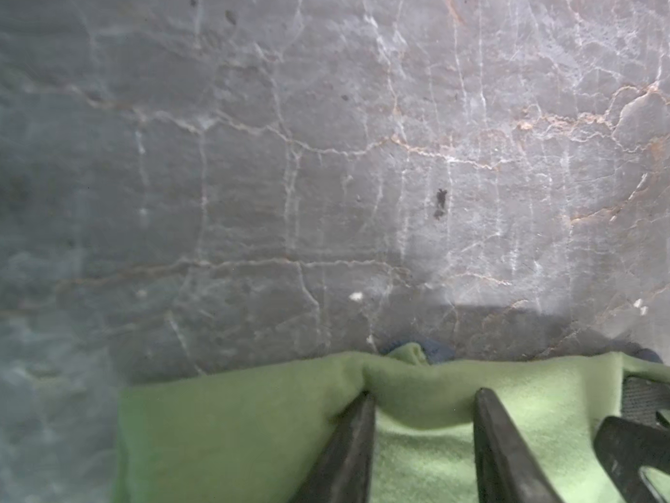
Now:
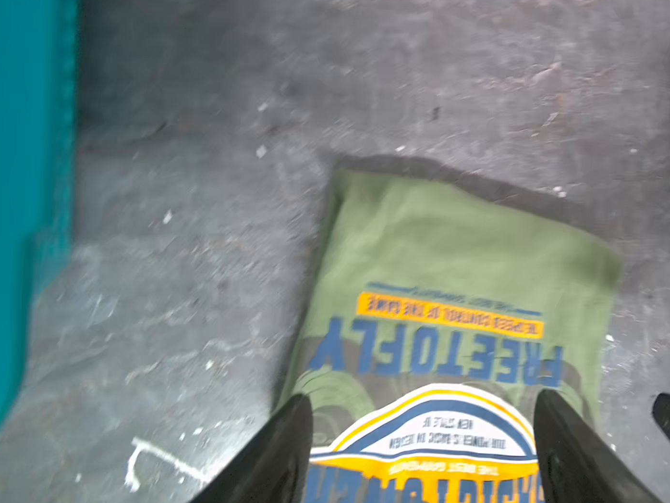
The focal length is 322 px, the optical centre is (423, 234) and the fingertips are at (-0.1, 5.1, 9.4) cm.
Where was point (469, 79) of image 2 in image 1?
[510, 122]
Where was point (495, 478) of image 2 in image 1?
out of view
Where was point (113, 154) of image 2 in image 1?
out of view
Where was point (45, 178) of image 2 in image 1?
out of view
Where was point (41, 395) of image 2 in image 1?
out of view
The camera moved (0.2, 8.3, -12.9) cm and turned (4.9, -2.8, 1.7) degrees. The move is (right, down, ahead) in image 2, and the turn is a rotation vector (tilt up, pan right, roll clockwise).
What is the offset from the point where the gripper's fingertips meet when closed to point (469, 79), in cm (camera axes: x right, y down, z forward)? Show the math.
In image 1: (510, 122)
Lens distortion: small, but non-square pixels can throw off triangulation
Estimated depth ≈ 25.0 cm
Right of the camera ≈ 3.5 cm
Down from the camera ≈ -11.2 cm
From the fingertips = (right, down, depth) - fingertips = (3.5, -11.2, 25.0) - (-0.1, 5.1, 9.4) = (3.6, -16.3, 15.6) cm
Would the fingertips close on that exact spot? no
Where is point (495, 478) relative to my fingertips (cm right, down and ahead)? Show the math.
In image 1: out of view, so can't triangulate
Estimated depth ≈ 22.2 cm
Right of the camera ≈ 5.0 cm
Down from the camera ≈ 15.7 cm
From the fingertips = (right, down, depth) - fingertips = (5.0, 15.7, 22.2) - (-0.1, 5.1, 9.4) = (5.1, 10.6, 12.8) cm
Would the fingertips close on that exact spot? no
